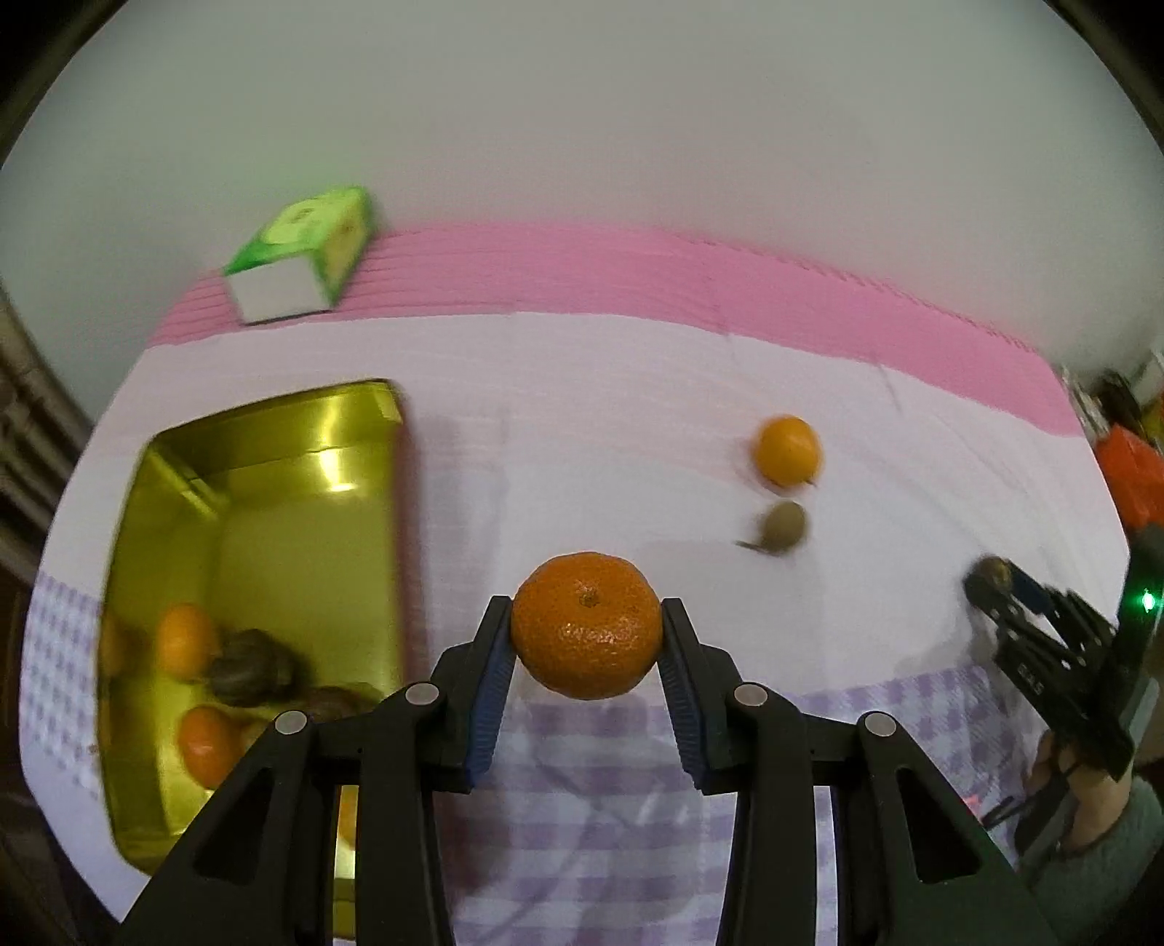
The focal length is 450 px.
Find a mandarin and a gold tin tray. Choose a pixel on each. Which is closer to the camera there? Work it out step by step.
Mandarin: pixel (588, 618), depth: about 9.7 cm
Gold tin tray: pixel (260, 514), depth: about 19.9 cm
Comparison: 9.7 < 19.9
Closer to the camera: mandarin
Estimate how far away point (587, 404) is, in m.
0.25
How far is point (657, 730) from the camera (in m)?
0.17
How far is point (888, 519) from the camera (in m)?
0.23
